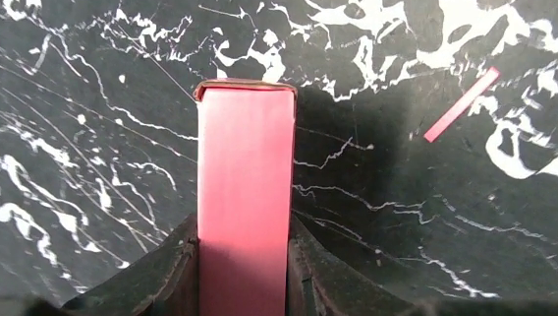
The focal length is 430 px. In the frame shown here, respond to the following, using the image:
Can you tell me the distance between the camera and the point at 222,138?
0.108 meters

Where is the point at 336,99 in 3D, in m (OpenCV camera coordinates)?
(0.025, -0.026, 0.194)

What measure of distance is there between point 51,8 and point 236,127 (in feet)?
0.769

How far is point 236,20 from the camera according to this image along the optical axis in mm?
211

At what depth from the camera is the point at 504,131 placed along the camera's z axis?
0.542 feet

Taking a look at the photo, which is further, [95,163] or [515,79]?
[95,163]

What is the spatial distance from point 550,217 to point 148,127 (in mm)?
202

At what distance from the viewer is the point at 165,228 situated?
0.255 metres

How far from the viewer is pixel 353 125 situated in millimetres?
192

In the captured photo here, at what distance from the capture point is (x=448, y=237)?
180 mm

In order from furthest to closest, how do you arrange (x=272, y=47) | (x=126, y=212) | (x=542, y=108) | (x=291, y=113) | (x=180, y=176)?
(x=126, y=212) > (x=180, y=176) > (x=272, y=47) > (x=542, y=108) > (x=291, y=113)

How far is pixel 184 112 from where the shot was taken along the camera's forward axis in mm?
235

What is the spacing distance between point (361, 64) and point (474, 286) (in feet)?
0.341

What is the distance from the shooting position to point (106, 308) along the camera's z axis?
7.4cm

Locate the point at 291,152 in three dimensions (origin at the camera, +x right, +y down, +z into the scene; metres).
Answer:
(0.003, -0.001, 0.110)

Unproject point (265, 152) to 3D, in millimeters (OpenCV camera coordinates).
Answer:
(-4, -1, 110)

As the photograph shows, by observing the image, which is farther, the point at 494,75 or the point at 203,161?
the point at 494,75

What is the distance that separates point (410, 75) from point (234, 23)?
0.089 meters

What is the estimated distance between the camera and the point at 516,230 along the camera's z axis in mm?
168

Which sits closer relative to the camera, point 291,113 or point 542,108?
point 291,113

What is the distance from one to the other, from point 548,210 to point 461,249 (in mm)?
35

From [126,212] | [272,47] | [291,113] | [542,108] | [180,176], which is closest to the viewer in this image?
[291,113]
